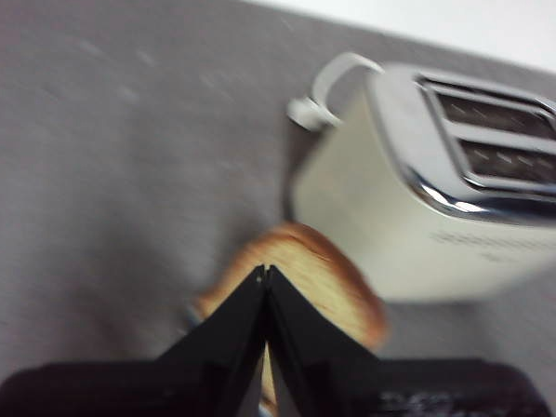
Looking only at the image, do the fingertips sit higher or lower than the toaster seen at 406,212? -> In the image, the fingertips appear lower than the toaster seen at 406,212.
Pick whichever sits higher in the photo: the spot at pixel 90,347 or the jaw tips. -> In the photo, the jaw tips appear higher than the spot at pixel 90,347.
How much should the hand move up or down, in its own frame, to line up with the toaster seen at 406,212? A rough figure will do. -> It's 0.04 m down.
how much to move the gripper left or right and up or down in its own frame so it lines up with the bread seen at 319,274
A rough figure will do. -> You'd move 0.03 m to the right and 0.07 m down.
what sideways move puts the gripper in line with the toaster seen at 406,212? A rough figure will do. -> Roughly 0.10 m to the right.
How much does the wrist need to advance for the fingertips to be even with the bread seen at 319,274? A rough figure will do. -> About 0.12 m.
